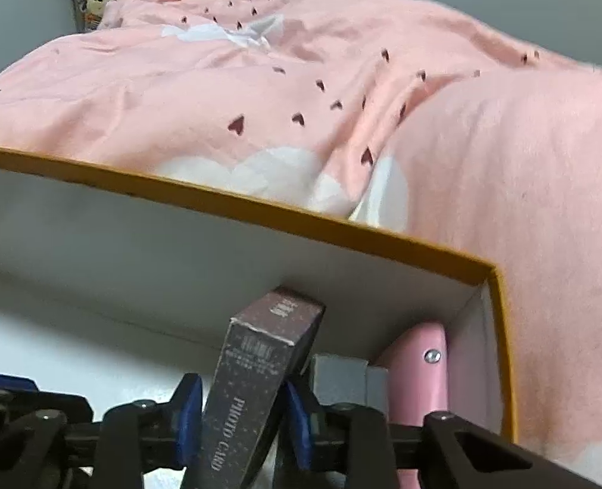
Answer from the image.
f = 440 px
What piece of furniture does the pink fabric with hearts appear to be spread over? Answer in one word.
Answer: Bed
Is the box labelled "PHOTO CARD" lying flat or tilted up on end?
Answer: It is standing on end and leaning to one side.
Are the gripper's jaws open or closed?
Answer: The gripper's jaws are open, with one on each side of a dark box.
Tell me how far into the scene the pink case seen at (420, 361) sits, measured from the camera. [centimeters] Roughly is fine. Leave out the unit.
Answer: 17
